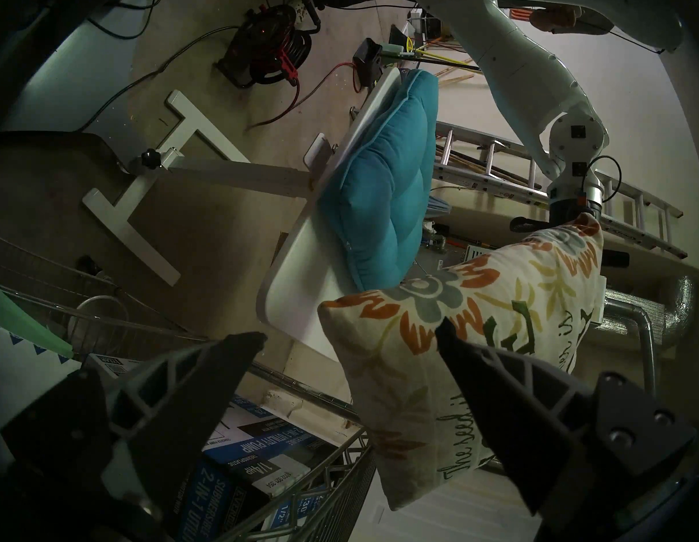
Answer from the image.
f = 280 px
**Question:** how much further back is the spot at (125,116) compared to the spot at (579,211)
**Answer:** 33.9 centimeters.

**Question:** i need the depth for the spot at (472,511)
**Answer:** 119.0 centimeters.

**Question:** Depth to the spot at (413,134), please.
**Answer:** 52.2 centimeters.

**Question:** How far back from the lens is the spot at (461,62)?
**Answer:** 246.8 centimeters.

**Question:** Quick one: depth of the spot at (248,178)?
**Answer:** 66.9 centimeters.

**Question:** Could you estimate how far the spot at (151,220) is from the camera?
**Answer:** 90.0 centimeters.

